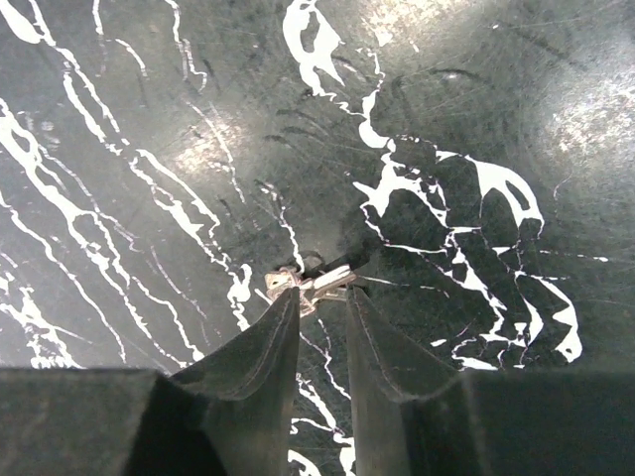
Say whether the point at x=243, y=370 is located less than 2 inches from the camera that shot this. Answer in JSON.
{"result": false}
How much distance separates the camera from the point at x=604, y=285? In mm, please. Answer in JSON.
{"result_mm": 131}
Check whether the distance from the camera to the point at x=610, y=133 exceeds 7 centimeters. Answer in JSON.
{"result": true}
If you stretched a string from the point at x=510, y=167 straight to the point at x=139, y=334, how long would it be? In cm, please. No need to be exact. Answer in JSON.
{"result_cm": 20}
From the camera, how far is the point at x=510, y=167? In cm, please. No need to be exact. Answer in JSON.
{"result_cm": 13}
